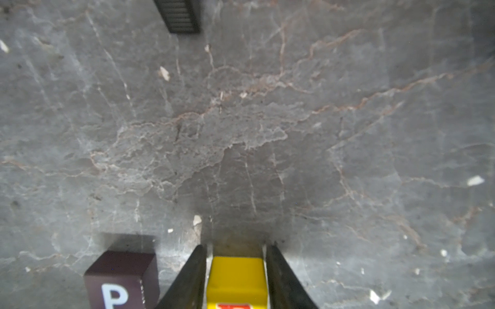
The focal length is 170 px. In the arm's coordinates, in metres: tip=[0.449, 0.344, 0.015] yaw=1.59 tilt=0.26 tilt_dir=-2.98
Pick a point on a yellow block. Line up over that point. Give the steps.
Yellow block: at (236, 286)
Going straight down, the gripper lands at: (239, 253)
Offset right in the picture ~ 0.000 m
Offset up in the picture ~ -0.004 m
Picture right, in the arm's axes = (cos(yaw), sin(yaw)) = (cos(1.59), sin(1.59)) = (-0.019, 1.000)
Picture up, in the arm's axes = (-sin(yaw), cos(yaw)) = (-1.000, -0.019)
Move = offset right * picture right + offset up * picture up = 0.000 * (-0.019, 1.000) + (-0.004) * (-1.000, -0.019) = (0.004, 0.000) m
Goal = tip + move = (0.449, 0.344) + (0.004, 0.000) = (0.453, 0.344) m
Distance to move = sqrt(0.004**2 + 0.000**2) = 0.004 m
Lined up before moving (within 0.02 m)? 0.004 < 0.02, so yes
